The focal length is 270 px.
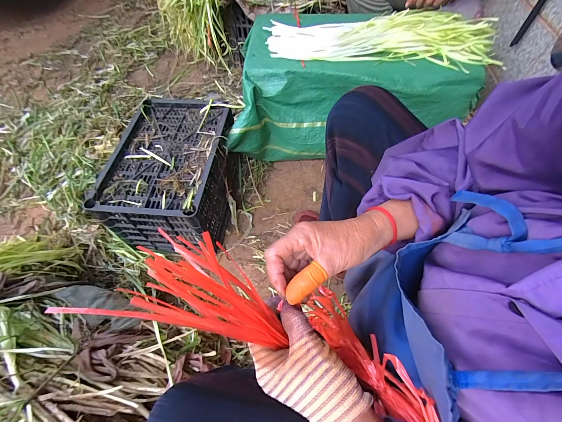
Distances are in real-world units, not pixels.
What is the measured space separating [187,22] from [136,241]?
33.13 inches

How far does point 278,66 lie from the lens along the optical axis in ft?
2.444

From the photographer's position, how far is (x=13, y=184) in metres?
0.923

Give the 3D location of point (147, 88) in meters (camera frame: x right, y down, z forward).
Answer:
(-0.574, -0.525, 1.181)

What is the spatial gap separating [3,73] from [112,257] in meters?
1.195

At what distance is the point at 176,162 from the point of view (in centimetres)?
70.9

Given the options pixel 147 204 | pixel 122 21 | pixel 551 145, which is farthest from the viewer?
pixel 122 21

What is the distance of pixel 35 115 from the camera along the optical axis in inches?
42.65

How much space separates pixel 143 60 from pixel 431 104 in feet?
4.099

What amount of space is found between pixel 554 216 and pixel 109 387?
0.606 meters

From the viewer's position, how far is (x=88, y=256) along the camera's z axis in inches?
30.98

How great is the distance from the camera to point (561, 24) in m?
0.706

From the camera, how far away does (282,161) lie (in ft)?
3.145

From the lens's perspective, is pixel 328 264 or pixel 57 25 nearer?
pixel 328 264

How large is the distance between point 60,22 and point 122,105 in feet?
2.750

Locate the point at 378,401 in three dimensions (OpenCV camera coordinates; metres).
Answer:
(0.105, 0.205, 0.295)

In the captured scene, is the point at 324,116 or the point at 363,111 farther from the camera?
the point at 324,116

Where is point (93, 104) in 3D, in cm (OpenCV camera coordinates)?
(-76.7, -43.8, 112.3)

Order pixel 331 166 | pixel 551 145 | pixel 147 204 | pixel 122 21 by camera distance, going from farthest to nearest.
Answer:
pixel 122 21
pixel 147 204
pixel 331 166
pixel 551 145

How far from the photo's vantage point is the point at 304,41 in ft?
2.547

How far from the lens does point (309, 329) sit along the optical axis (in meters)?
0.264

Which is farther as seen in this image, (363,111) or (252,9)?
(252,9)

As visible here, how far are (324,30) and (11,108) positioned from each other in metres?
1.291
